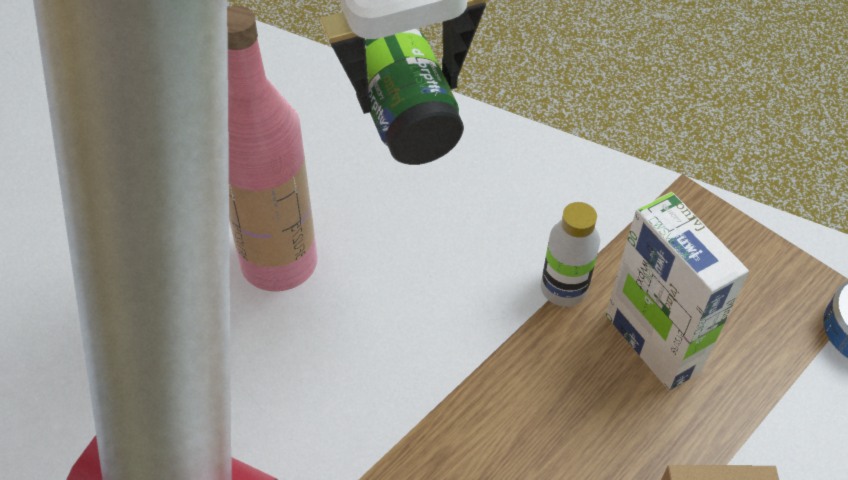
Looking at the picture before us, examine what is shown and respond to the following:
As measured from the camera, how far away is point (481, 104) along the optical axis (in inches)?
43.00

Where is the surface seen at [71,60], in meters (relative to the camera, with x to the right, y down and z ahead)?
(-0.143, -0.073, 0.397)

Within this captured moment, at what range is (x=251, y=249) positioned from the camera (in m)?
0.889

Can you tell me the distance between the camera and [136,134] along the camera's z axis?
41.5 centimetres

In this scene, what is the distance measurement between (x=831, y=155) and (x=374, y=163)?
1.636m

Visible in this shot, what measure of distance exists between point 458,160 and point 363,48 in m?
0.344

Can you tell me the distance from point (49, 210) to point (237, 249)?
0.226 metres

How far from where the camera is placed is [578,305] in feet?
3.051

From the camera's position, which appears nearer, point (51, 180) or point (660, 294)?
point (660, 294)

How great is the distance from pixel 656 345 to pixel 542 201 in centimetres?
21.5

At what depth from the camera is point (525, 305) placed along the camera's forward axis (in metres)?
0.931

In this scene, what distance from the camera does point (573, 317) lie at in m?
0.922

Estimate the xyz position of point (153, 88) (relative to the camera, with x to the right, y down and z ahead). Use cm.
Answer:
(-11.2, -6.3, 40.4)

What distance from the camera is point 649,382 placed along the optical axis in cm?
88.0

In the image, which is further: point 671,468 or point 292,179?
point 292,179

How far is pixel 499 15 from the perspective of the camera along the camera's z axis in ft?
8.555

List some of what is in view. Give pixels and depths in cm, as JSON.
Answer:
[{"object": "jar", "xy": [411, 99], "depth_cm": 74.8}]

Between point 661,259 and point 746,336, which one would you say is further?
point 746,336
